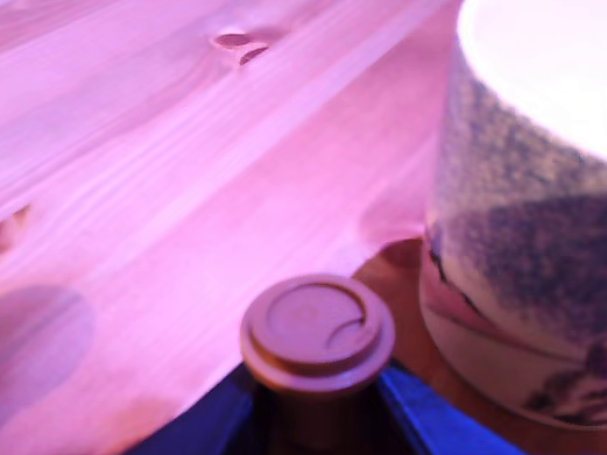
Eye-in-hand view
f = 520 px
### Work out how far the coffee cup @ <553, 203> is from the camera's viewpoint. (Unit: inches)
roughly 3 in

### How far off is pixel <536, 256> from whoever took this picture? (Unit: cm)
roughly 9 cm

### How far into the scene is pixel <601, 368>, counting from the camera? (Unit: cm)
roughly 10 cm

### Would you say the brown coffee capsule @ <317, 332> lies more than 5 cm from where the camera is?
yes

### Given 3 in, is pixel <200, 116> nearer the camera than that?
no

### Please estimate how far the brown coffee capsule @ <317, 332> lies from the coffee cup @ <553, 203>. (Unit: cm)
roughly 4 cm

